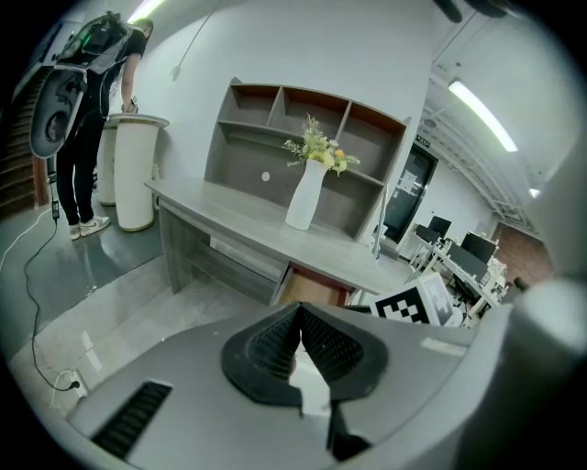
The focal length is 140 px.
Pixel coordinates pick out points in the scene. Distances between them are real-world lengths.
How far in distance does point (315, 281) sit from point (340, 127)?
0.584 m

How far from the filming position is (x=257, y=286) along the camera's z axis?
0.742 meters

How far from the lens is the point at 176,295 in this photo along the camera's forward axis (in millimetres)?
713

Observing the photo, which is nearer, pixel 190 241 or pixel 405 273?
pixel 190 241

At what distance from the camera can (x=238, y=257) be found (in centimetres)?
88.7

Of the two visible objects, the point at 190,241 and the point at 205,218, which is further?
the point at 190,241

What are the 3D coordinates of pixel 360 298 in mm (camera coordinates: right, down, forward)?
(332, 324, 620)

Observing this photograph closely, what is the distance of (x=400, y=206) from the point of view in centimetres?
276.3

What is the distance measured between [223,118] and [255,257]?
757mm

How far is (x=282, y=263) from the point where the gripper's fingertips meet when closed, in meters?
0.279

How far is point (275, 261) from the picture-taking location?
385 mm

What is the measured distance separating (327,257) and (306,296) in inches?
5.56

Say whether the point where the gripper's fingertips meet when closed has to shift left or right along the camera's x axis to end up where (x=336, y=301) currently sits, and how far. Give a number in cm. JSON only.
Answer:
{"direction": "right", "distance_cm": 12.4}

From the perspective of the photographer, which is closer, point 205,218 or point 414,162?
point 205,218

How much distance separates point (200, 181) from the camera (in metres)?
0.660

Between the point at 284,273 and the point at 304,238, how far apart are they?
0.128m

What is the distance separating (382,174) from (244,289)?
2.920 ft

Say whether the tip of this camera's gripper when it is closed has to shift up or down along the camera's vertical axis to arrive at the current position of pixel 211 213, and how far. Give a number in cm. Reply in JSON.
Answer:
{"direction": "up", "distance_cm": 11.6}

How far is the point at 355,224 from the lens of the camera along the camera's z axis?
66.8 centimetres

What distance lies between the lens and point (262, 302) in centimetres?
67.6

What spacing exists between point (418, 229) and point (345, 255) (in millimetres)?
3193

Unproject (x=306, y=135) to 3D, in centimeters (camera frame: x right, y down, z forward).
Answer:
(3.8, -30.9, 37.8)

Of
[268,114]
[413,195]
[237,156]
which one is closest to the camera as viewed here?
[268,114]

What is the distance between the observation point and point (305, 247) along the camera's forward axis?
38.7cm

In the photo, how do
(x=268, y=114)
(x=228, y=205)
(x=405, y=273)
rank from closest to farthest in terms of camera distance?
(x=228, y=205), (x=268, y=114), (x=405, y=273)

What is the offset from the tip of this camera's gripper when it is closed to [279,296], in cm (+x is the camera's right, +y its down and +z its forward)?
(-4.8, 10.7, 23.0)

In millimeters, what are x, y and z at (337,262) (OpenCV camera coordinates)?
(119, 79, 366)
